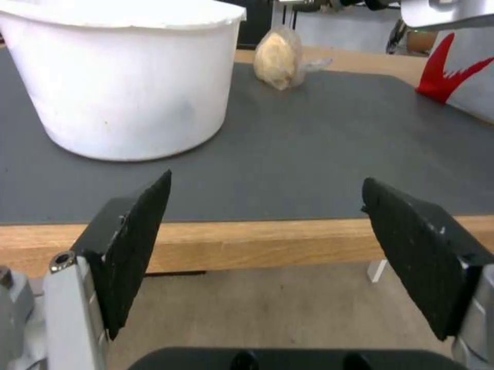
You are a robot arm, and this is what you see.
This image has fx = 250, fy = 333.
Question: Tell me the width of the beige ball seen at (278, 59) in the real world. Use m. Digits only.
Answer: 0.089

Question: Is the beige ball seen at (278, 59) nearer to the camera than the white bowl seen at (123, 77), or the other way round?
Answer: white bowl

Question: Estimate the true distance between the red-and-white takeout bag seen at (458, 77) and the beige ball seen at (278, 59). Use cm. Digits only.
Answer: 29.8

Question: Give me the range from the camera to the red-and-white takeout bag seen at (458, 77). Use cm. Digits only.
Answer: 40.8

